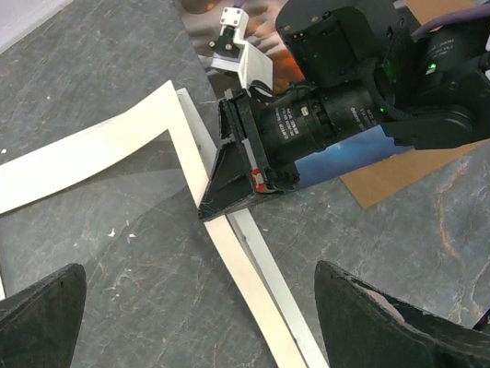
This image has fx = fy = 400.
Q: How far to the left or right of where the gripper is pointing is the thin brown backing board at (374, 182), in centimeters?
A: 20.6cm right
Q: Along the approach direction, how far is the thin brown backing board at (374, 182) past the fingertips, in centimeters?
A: 25.5cm
